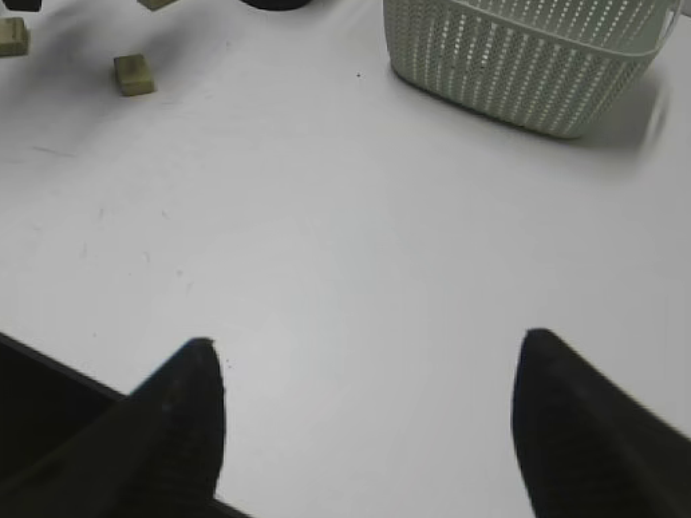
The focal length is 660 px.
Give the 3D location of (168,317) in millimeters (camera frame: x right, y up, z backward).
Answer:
(-101, -33, -381)

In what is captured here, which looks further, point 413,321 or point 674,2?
point 674,2

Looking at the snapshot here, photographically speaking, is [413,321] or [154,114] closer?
[413,321]

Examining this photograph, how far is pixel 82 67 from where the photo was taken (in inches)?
19.82

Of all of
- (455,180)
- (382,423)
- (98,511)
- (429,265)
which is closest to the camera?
(98,511)

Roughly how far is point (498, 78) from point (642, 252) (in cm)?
15.6

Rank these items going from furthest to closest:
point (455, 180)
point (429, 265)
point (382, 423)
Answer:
point (455, 180), point (429, 265), point (382, 423)

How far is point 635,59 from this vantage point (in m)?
0.41

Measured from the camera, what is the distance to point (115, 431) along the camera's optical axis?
0.09 metres

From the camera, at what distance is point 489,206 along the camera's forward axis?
1.466 ft

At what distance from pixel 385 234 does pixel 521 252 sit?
0.09 meters

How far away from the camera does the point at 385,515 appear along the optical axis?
1.060 ft

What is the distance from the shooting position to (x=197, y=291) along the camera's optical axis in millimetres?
393

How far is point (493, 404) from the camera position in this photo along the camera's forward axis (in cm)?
36.0

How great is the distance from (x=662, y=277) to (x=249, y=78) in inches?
13.00

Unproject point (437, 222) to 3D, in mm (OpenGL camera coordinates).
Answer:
(61, 24, -435)

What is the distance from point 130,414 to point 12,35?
19.75 inches

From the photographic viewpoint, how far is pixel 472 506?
327 millimetres

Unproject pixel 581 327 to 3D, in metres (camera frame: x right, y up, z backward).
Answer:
(0.143, -0.041, -0.393)

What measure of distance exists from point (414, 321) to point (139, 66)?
0.28m

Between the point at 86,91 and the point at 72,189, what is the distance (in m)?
0.10

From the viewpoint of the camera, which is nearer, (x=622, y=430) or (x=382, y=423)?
(x=622, y=430)

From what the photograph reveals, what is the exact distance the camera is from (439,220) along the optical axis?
1.433ft
